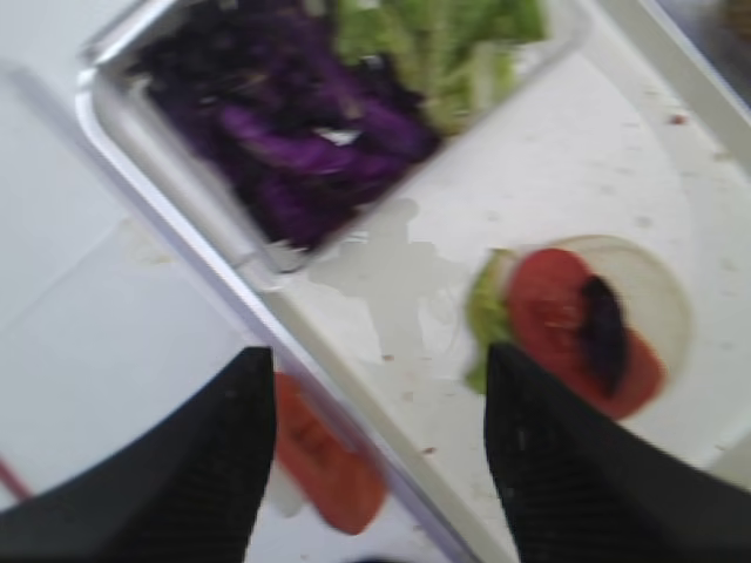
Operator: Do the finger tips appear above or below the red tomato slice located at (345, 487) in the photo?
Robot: above
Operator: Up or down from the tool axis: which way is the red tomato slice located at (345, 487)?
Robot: down
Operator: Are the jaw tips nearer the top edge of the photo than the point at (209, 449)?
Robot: yes
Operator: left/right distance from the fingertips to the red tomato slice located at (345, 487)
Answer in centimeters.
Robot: 1.5 centimeters to the left
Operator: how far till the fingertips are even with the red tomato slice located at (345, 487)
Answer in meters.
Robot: 0.122 meters
